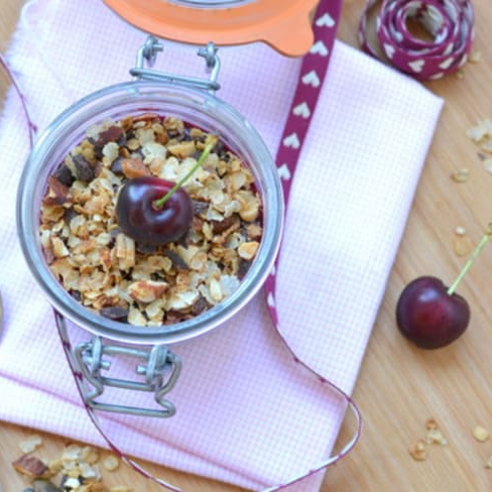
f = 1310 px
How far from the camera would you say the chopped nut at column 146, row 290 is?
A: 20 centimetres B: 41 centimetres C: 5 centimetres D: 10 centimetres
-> B
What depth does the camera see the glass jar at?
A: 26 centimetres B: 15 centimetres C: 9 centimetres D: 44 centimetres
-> D
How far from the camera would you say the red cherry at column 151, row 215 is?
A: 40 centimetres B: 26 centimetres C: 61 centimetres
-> A
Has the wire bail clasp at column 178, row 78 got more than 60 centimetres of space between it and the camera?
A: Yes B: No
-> B
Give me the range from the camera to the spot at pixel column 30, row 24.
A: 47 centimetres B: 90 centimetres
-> A
